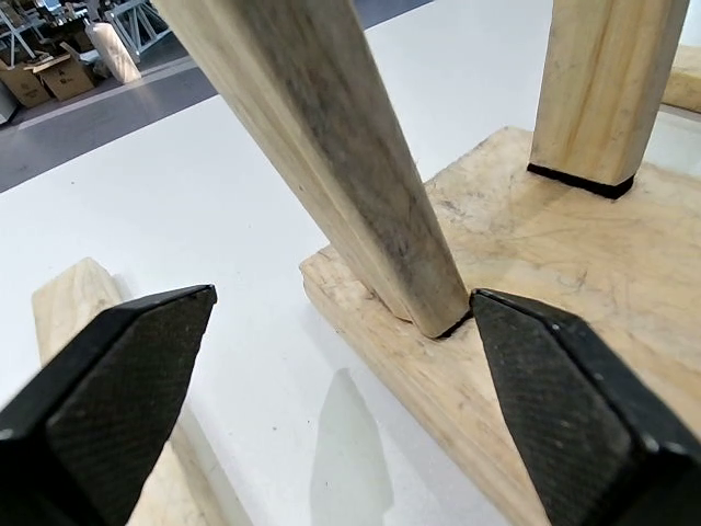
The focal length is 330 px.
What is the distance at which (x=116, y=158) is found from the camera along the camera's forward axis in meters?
0.345

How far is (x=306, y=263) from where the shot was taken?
146 mm

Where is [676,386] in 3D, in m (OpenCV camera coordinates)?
(0.085, 0.028, 0.086)

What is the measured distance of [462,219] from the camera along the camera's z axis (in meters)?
0.142

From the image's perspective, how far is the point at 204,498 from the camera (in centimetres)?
10.3

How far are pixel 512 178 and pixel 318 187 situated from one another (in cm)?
11.4

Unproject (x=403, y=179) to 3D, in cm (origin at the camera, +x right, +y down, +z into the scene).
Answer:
(1.2, -2.3, 7.6)

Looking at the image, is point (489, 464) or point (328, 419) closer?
point (489, 464)

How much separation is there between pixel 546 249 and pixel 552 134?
52 mm

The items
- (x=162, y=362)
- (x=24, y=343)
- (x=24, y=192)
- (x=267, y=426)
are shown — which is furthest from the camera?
(x=24, y=192)

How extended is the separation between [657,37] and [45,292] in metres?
0.284

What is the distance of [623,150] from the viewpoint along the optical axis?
120 mm

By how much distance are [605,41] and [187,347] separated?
0.519ft

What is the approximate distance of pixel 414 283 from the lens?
9.2 centimetres

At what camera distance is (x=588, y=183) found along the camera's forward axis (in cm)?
13.7

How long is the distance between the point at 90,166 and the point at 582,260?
0.439 meters

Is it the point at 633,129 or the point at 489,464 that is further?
the point at 633,129

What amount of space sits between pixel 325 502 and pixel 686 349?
11.5cm

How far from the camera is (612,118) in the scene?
0.386 ft

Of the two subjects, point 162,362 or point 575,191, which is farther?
point 575,191

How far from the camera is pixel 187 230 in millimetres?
228

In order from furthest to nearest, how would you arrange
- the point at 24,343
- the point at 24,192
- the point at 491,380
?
1. the point at 24,192
2. the point at 24,343
3. the point at 491,380

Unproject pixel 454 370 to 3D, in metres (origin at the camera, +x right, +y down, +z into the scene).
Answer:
(0.031, 0.027, 0.100)
